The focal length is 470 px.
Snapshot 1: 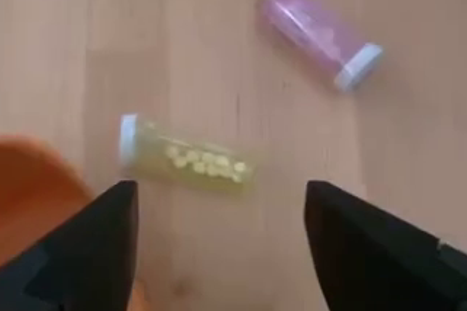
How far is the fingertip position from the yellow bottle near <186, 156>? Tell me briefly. About 12.8 centimeters from the yellow bottle near <186, 156>.
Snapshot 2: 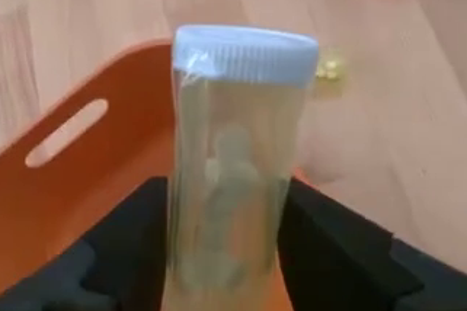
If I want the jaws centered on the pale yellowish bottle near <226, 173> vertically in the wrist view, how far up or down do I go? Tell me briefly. Target offset 1.4 centimeters up.
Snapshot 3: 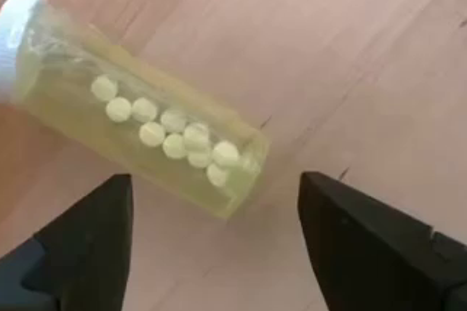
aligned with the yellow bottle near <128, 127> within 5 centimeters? Yes.
